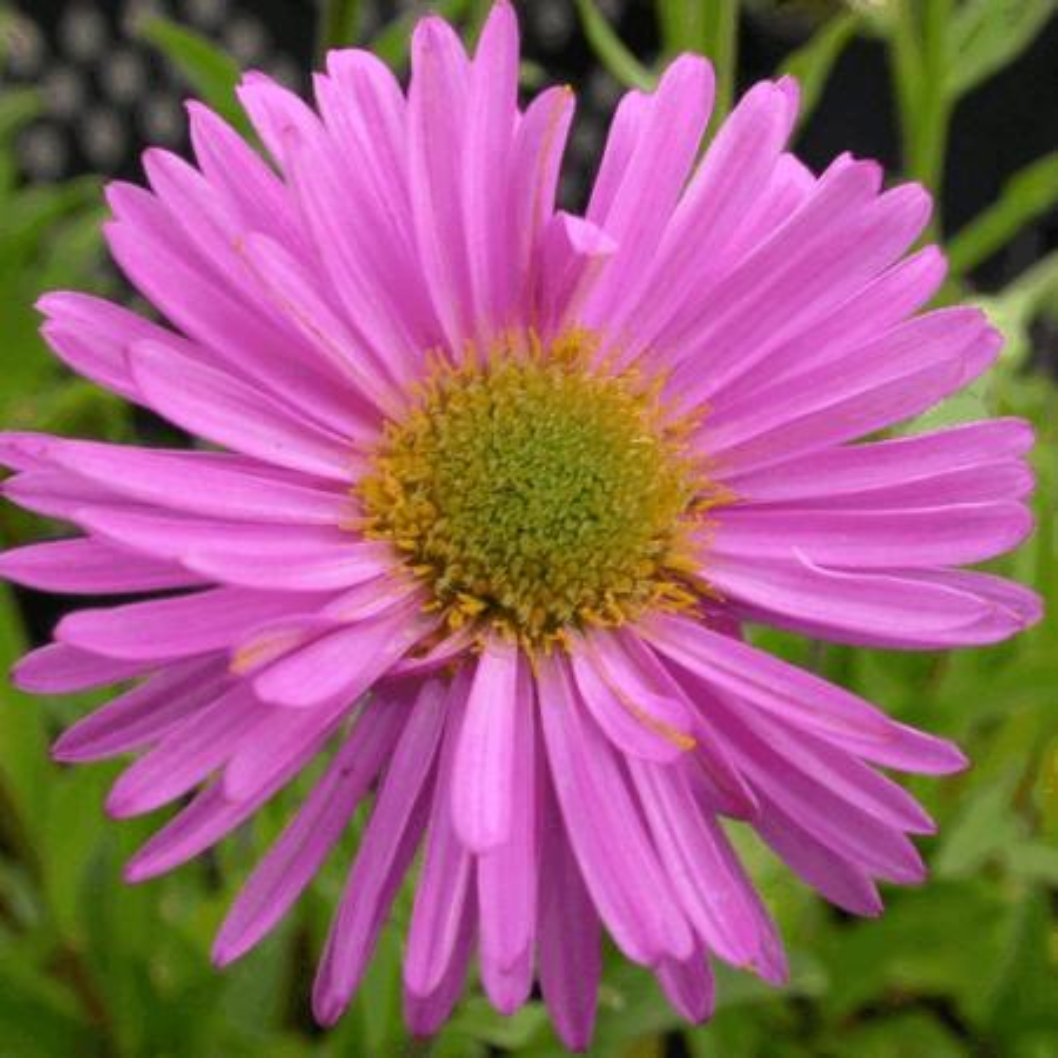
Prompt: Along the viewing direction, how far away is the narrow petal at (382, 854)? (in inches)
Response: 4.0

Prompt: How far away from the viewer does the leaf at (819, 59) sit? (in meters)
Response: 0.141

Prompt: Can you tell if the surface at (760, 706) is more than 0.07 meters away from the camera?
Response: yes

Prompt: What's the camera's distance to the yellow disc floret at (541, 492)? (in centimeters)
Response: 11.3

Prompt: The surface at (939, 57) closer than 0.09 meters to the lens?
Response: no

